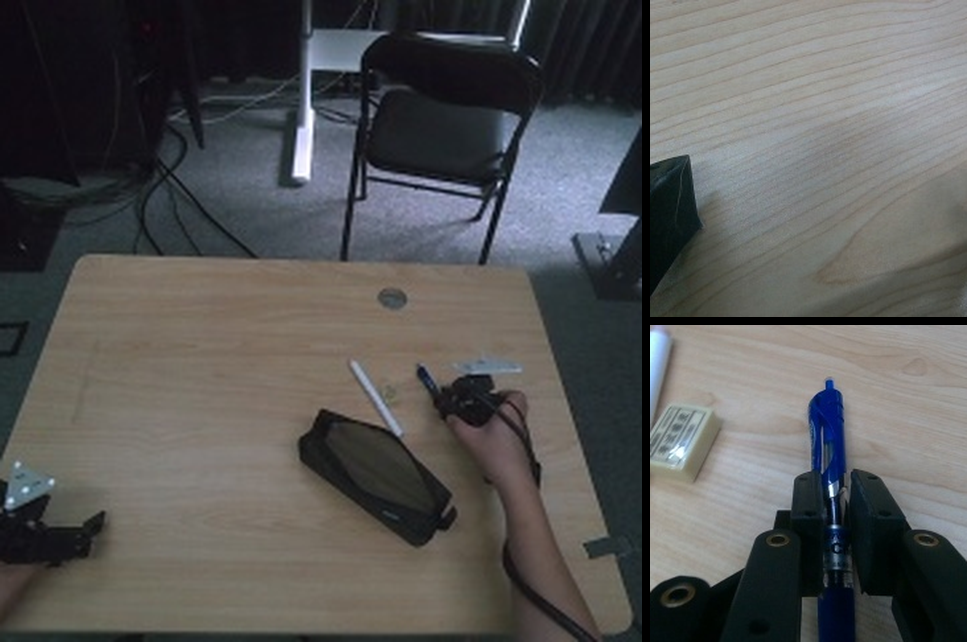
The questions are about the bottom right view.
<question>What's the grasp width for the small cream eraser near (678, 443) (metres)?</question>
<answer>About 0.025 metres.</answer>
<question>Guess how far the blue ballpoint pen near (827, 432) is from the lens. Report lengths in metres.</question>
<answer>About 0.109 metres.</answer>
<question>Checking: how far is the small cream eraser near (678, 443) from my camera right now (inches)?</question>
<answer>About 4.6 inches.</answer>
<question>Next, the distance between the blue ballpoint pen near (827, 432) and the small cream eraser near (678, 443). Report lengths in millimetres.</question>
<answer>About 61 millimetres.</answer>
